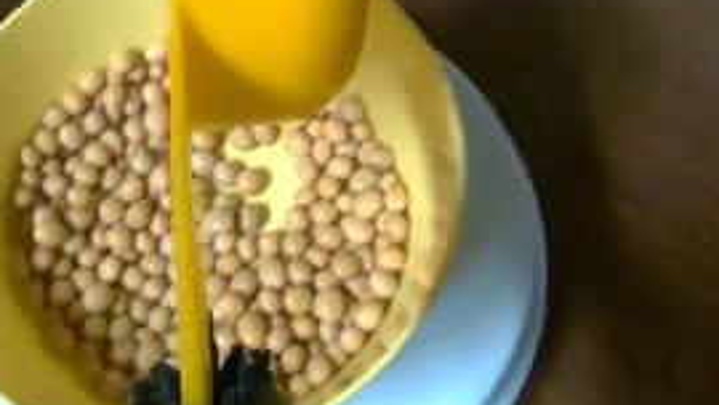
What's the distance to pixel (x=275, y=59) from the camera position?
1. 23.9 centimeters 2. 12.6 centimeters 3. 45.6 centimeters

2. 12.6 centimeters

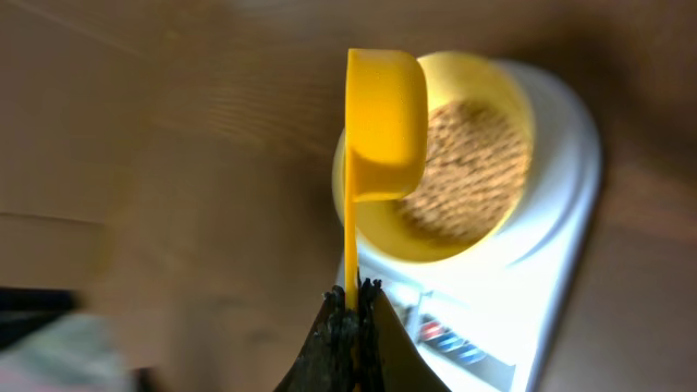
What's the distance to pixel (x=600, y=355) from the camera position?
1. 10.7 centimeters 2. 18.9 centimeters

2. 18.9 centimeters

